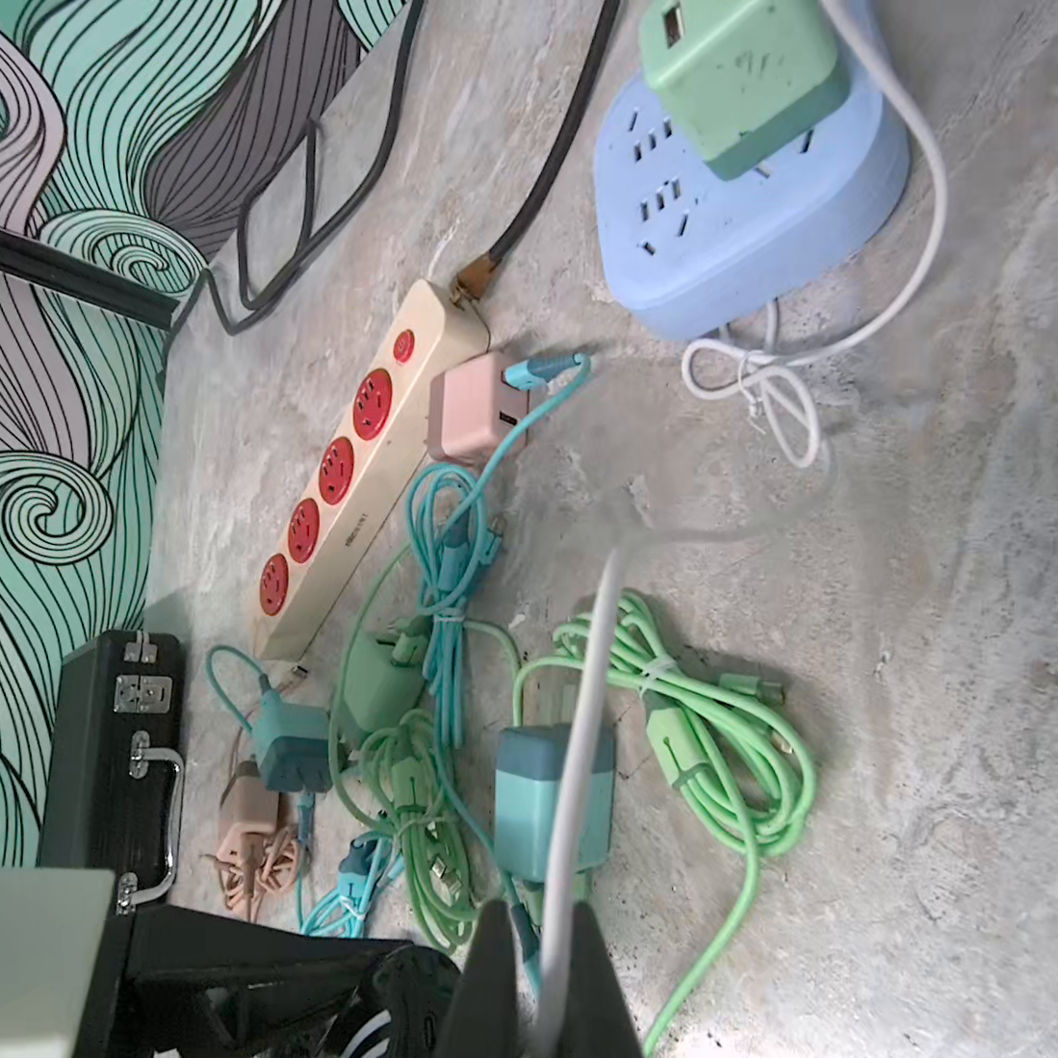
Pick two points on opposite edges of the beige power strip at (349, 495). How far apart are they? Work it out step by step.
Physical size: about 23.6 cm
Edges: (260, 657), (453, 308)
Size in the image = sqrt((453 - 260)^2 + (657 - 308)^2) = 399 px
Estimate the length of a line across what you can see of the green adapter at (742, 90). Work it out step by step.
Physical size: about 5.5 cm
Edges: (653, 90), (848, 90)
Size in the image = 848 - 653 = 195 px
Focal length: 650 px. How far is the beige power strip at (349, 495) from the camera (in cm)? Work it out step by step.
Distance from the camera = focal length * physical size / size in the image = 650 * 23.6 / 399 = 38.4 cm
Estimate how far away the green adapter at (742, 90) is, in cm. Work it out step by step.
Distance from the camera = focal length * physical size / size in the image = 650 * 5.5 / 195 = 18.3 cm
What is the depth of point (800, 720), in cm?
20.4
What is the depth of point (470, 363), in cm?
30.4
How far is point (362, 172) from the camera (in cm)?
47.0
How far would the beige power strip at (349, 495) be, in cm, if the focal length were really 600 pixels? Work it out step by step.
Distance from the camera = focal length * physical size / size in the image = 600 * 23.6 / 399 = 35.5 cm
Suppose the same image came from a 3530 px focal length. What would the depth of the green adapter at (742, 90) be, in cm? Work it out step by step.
Distance from the camera = focal length * physical size / size in the image = 3530 * 5.5 / 195 = 99.6 cm
